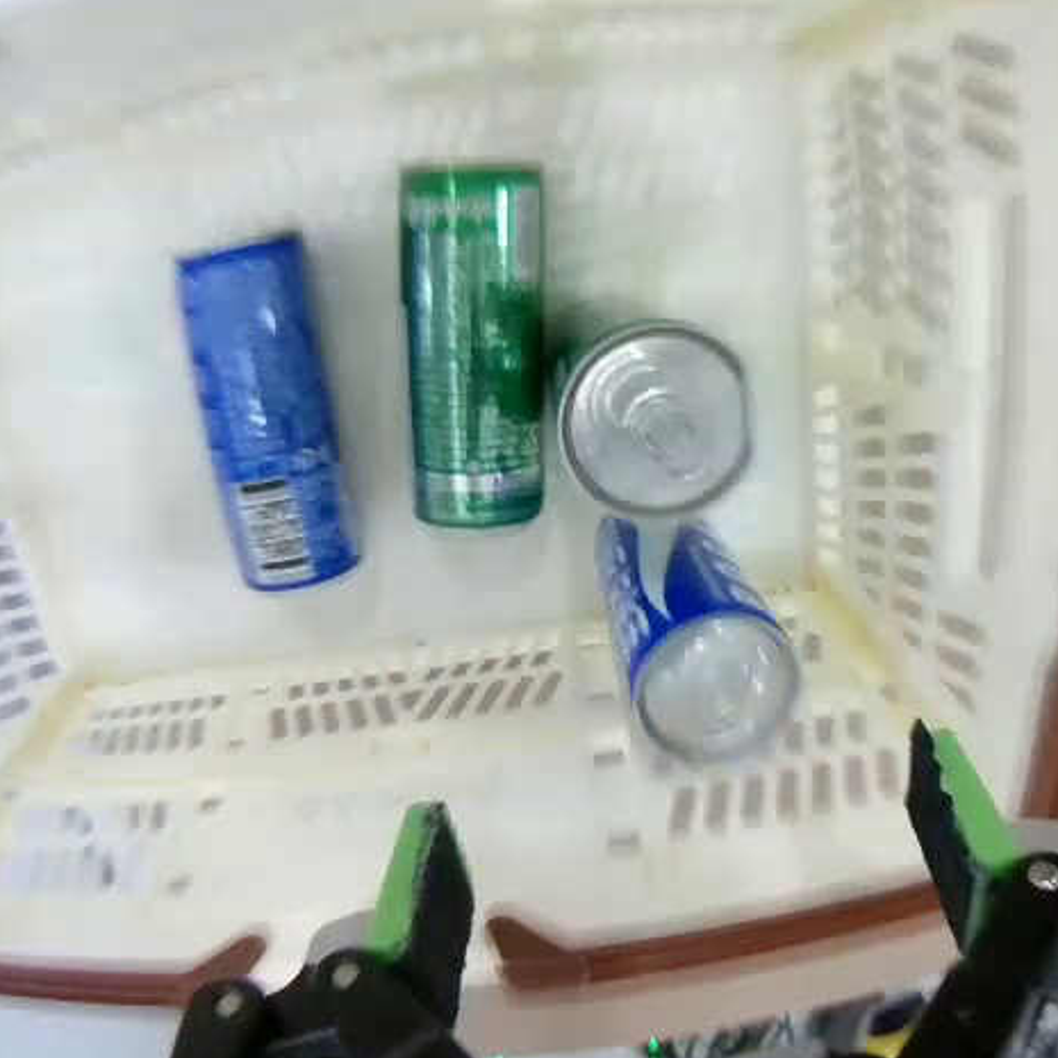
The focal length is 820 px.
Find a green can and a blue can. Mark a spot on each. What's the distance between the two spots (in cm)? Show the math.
Green can: pixel (474, 342), depth ≈ 26.9 cm
Blue can: pixel (269, 410), depth ≈ 26.6 cm
Offset in the image plane ≈ 7.7 cm
Depth offset = 26.9 − 26.6 = 0.3 cm
Straight-line distance = √(offset in the image plane² + depth offset²) = √(7.7² + 0.3²) = 7.7 cm
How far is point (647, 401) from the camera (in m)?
0.201
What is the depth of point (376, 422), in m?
0.319
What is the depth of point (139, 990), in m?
0.184
